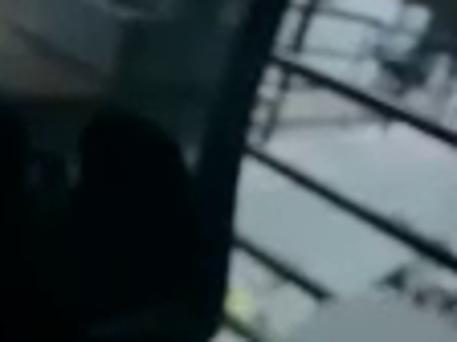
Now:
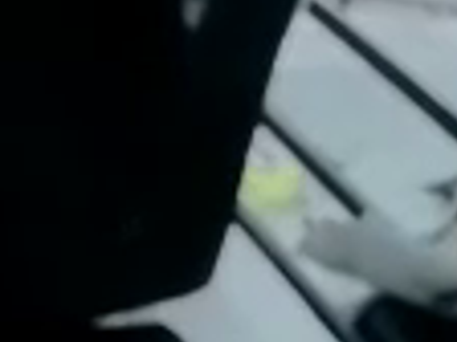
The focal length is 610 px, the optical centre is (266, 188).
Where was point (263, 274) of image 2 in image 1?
out of view
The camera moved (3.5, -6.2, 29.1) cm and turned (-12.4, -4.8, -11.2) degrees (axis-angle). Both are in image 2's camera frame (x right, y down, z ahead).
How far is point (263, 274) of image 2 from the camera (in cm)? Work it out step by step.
Same point in image 1: out of view, so can't triangulate
Depth ≈ 86.4 cm
